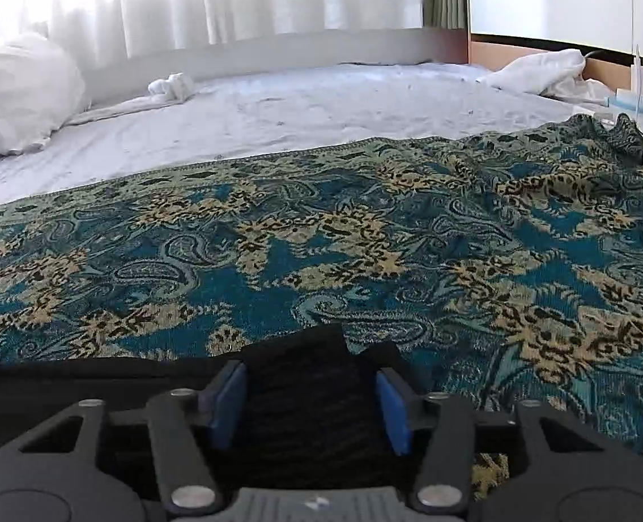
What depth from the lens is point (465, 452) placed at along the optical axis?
67 millimetres

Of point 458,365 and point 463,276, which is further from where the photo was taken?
point 463,276

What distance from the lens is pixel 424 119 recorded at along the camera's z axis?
59.3 centimetres

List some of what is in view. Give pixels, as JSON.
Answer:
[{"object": "pants", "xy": [296, 394]}, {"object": "white rumpled sheet", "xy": [324, 106]}]

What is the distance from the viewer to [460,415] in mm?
81

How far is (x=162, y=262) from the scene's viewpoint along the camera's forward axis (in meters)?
0.284

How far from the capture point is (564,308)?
0.681 ft

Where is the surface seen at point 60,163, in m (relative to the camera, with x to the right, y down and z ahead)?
(-0.448, -0.172, 0.618)

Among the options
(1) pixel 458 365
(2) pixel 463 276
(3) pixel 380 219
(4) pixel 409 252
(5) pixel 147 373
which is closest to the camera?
(5) pixel 147 373

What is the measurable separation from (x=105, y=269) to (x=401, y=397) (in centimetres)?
25.8

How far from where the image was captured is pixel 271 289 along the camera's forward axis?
250 mm

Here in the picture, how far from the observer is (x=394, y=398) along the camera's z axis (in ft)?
0.328

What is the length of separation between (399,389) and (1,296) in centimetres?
30.9

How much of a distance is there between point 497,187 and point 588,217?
87 millimetres

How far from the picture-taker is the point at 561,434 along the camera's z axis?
72 mm

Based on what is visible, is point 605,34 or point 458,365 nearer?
point 458,365

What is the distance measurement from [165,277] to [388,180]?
0.755 feet

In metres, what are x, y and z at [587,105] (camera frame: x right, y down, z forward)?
(0.539, -0.320, 0.696)
